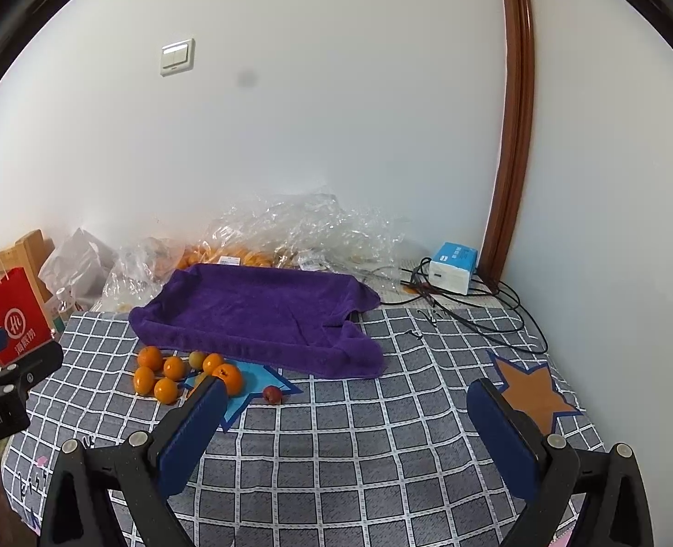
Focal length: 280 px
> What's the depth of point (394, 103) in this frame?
It's 21.2 inches away.
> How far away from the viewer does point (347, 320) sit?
Roughly 16.5 inches from the viewpoint.
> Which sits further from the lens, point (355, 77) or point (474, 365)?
Probably point (355, 77).
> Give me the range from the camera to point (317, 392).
13.1 inches.
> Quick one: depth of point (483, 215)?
Approximately 25.9 inches.
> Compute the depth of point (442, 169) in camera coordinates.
It's about 23.9 inches away.
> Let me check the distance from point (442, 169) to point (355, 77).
Somewhere around 11.5 inches.
